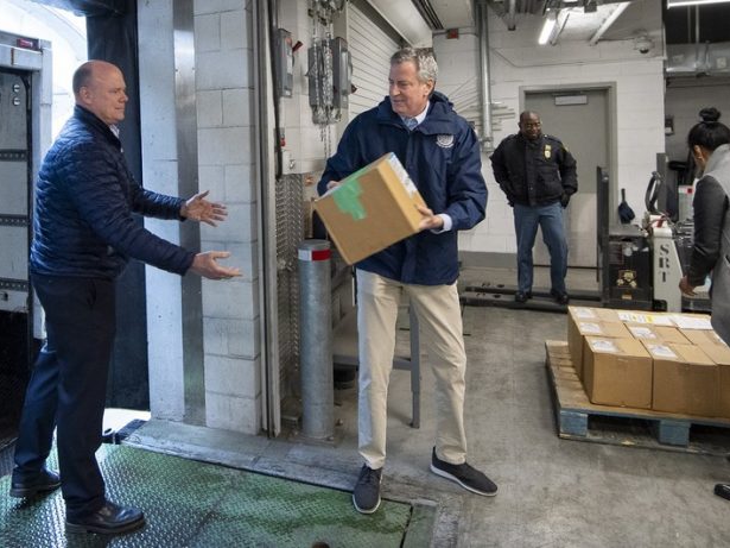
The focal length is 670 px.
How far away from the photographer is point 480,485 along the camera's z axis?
3.12 meters

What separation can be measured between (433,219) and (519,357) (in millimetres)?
2815

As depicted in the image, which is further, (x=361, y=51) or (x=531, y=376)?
(x=361, y=51)

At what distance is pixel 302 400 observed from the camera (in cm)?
372

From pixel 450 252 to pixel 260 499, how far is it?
1391 mm

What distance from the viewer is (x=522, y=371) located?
16.2 feet

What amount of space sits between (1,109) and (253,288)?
2025 mm

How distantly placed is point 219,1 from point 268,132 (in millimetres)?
707

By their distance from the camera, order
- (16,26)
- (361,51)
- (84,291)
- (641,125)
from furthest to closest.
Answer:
(641,125) → (361,51) → (16,26) → (84,291)

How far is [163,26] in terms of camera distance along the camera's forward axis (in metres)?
3.49

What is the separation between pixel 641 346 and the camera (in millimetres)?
3878

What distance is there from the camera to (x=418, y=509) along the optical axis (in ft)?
9.74

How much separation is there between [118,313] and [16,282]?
84cm

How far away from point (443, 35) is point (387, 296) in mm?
6823

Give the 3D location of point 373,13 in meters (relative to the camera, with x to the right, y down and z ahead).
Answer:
(0.07, -2.48, 6.49)

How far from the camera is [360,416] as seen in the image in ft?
10.1

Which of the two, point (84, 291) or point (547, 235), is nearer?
point (84, 291)

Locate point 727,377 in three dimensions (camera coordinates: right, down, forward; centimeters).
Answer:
(177, 51, 360)

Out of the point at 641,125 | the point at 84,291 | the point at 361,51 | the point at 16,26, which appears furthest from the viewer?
the point at 641,125

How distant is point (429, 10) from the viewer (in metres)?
7.76

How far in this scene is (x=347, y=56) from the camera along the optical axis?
455 cm

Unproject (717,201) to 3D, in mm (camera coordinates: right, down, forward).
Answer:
(1468, -305, 3055)

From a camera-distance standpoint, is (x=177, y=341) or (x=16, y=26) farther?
(x=16, y=26)
